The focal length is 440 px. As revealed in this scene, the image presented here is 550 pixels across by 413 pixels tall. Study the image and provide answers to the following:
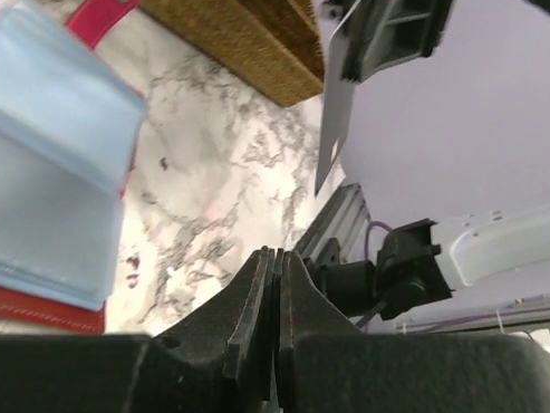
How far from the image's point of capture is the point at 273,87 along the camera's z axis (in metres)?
0.478

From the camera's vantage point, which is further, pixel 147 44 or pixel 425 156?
pixel 425 156

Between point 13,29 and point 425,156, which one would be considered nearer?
point 13,29

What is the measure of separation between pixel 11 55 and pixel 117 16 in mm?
82

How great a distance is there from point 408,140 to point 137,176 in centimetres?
54.4

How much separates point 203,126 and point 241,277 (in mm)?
280

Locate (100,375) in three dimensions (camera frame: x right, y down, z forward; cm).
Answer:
(-1.4, 1.3, 3.5)

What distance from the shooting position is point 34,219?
0.200 meters

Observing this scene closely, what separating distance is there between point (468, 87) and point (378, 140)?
0.161 metres

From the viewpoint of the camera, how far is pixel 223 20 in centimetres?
35.1

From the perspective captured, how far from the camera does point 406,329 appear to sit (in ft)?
2.645

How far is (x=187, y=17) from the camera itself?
33.9cm

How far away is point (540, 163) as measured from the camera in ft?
2.181

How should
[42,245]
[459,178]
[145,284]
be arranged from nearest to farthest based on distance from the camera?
[42,245], [145,284], [459,178]

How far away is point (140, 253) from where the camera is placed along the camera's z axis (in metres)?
0.274

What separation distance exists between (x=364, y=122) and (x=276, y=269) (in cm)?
64.9

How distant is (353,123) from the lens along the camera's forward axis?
74.2cm

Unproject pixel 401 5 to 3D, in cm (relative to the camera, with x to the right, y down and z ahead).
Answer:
(7.0, -11.2, 23.8)

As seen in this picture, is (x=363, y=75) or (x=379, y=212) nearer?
(x=363, y=75)

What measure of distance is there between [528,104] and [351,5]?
1.831ft

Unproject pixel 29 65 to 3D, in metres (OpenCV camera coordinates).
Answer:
(-0.119, -0.068, 0.216)

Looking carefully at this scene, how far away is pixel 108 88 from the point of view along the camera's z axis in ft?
0.840

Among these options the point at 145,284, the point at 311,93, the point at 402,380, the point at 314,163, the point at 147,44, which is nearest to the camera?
the point at 402,380
